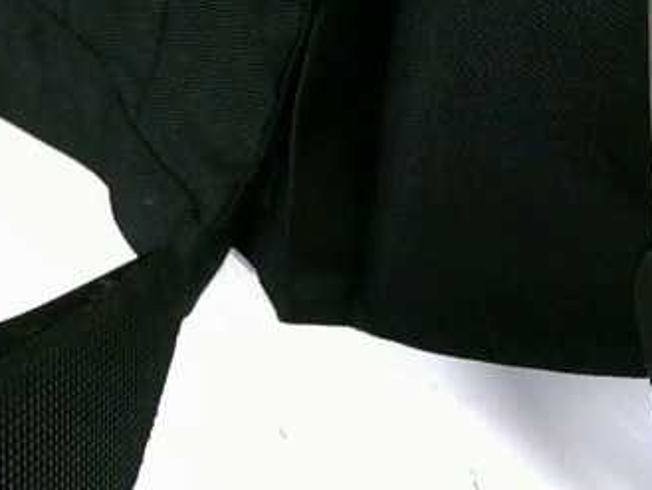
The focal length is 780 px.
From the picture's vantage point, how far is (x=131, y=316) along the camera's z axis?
13.0cm

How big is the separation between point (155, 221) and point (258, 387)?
67mm

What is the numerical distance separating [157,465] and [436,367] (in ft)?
0.52

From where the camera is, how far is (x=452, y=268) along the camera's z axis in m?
0.17

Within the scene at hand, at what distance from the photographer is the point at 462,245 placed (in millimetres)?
160

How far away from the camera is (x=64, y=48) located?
220 mm

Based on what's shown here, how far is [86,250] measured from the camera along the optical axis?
28.3 cm

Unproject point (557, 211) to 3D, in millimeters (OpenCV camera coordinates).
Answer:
(44, -6, 145)

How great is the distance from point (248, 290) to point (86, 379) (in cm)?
11.6

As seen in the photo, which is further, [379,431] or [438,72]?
[379,431]

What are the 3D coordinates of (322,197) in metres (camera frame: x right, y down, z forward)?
(0.000, -0.011, 0.174)

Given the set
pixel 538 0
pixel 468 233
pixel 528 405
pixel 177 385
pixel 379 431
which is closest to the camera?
pixel 538 0

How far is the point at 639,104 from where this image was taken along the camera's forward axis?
0.13m

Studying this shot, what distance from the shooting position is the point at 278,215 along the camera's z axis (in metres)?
0.18

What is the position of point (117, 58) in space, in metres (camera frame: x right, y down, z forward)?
(-0.052, -0.047, 0.201)

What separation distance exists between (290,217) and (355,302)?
28 millimetres

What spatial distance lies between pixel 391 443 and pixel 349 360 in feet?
0.09

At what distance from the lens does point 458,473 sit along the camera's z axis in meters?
0.20

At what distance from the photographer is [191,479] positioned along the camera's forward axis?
11.90 inches

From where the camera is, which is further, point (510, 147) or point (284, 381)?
point (284, 381)

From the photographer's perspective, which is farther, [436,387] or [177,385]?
[177,385]

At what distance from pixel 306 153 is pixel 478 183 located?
1.51 inches

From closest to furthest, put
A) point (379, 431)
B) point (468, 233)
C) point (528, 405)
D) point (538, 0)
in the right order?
point (538, 0)
point (468, 233)
point (528, 405)
point (379, 431)
